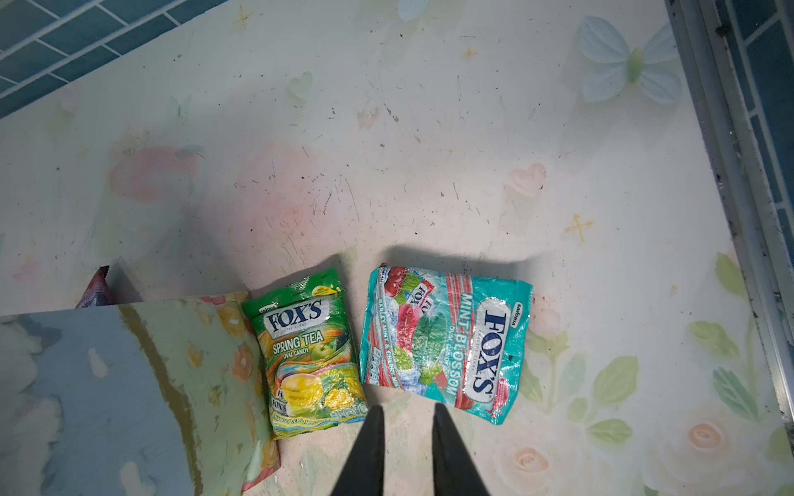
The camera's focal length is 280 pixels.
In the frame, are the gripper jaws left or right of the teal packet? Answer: Left
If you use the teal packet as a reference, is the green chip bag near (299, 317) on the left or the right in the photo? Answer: Left
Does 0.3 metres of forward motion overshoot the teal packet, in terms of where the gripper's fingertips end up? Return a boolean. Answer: True
